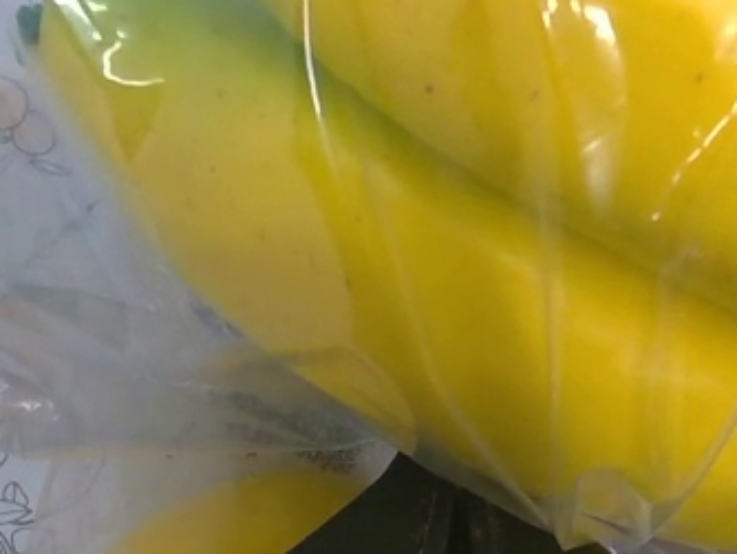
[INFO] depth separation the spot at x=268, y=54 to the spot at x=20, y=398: 0.087 m
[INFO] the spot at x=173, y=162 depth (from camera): 0.099 m
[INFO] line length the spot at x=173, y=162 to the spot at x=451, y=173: 0.032 m
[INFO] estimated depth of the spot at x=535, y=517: 0.092 m
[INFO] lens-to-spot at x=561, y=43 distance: 0.075 m
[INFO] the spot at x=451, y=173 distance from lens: 0.087 m
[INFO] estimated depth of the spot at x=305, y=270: 0.097 m
